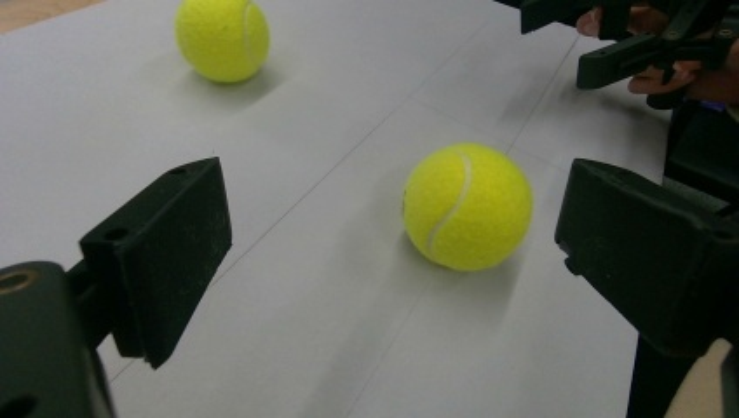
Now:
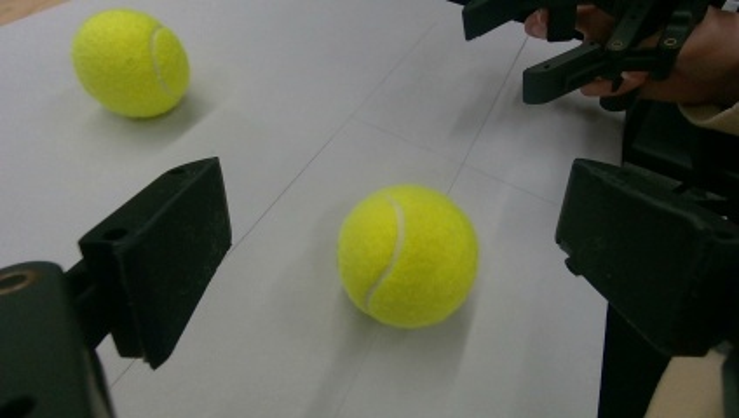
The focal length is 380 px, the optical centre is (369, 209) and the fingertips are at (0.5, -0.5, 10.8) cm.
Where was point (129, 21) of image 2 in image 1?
out of view
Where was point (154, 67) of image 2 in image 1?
[244, 35]
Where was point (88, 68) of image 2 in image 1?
[189, 33]
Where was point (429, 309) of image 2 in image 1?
[488, 247]
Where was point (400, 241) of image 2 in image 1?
[466, 184]
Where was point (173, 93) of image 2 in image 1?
[255, 61]
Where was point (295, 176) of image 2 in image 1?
[357, 143]
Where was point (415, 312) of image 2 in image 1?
[475, 249]
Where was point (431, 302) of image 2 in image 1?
[490, 240]
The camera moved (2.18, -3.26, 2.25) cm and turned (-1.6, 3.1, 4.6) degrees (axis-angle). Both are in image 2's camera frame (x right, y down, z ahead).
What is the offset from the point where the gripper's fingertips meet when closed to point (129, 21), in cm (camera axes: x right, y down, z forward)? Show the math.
In image 1: out of view, so can't triangulate
Depth by eye ≈ 22.9 cm
Right of the camera ≈ -14.6 cm
Down from the camera ≈ -11.5 cm
From the fingertips = (right, down, depth) − fingertips = (-14.6, -11.5, 22.9) − (0.5, -0.5, 10.8) = (-15.1, -11.0, 12.1) cm
Between the fingers? no
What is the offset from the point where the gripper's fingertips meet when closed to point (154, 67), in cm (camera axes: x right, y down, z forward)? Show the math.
In image 1: (244, 35)
Lens distortion: small
Corrected for the turn = (244, 35) rotated by (1.6, -3.1, -4.6) degrees = (204, 30)
Parallax in x = 204 − 154 = 50 px
Pixels from centre = 204 − 369 = -165 px
Depth = (focal length × move right − pixels from centre × move ahead) / parallax = (380 × 2.18 − (-165) × 2.25) / 50 = (828.4 − (-371.25)) / 50 = 1199.65 / 50 = 24.0 cm
Right of the camera ≈ -13.7 cm
Down from the camera ≈ -9.1 cm
From the fingertips = (right, down, depth) − fingertips = (-13.7, -9.1, 24.0) − (0.5, -0.5, 10.8) = (-14.2, -8.6, 13.2) cm
Between the fingers? no
